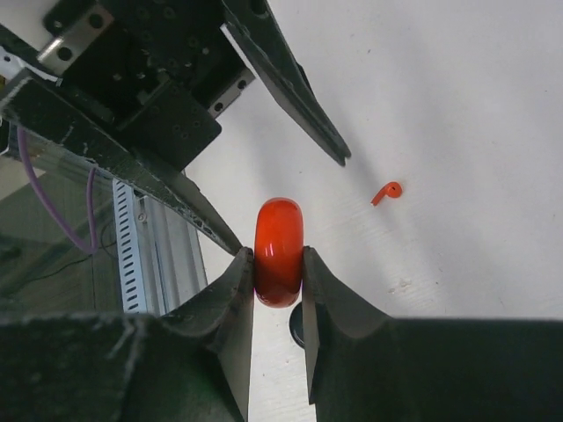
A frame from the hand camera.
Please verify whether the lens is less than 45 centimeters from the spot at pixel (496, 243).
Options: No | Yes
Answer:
Yes
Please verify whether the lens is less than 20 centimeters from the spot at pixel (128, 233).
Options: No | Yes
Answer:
No
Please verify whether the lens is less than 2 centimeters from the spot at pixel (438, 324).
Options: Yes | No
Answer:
No
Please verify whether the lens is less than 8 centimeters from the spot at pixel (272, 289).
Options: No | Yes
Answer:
No
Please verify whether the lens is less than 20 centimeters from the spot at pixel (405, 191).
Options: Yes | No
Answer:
No
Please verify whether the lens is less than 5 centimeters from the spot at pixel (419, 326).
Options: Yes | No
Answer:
Yes
